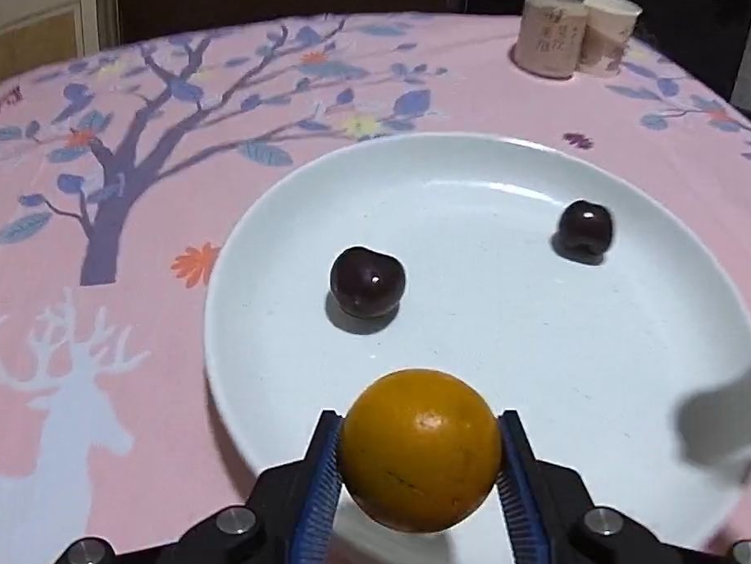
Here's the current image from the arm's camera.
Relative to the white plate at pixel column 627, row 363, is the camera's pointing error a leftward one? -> yes
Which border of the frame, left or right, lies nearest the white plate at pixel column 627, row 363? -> right
